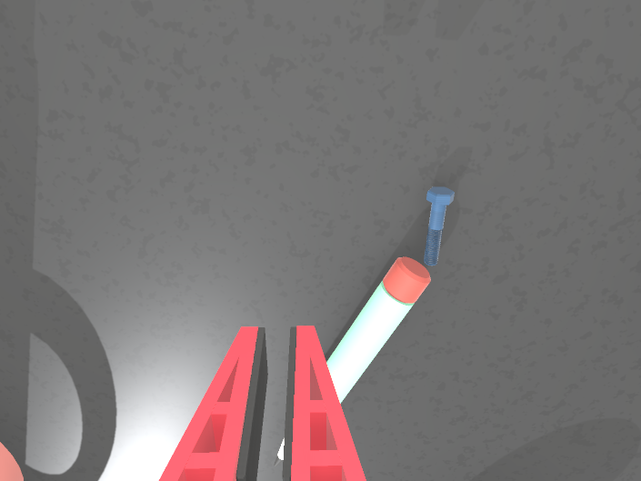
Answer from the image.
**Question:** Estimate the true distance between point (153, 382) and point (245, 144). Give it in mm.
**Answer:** 92 mm

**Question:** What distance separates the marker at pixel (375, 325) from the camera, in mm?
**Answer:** 137 mm

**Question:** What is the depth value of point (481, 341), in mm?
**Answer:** 153 mm

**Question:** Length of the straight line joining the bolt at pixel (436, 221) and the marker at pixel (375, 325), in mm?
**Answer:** 35 mm

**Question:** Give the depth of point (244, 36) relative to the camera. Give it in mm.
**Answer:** 112 mm

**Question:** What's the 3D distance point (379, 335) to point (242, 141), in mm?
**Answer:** 67 mm

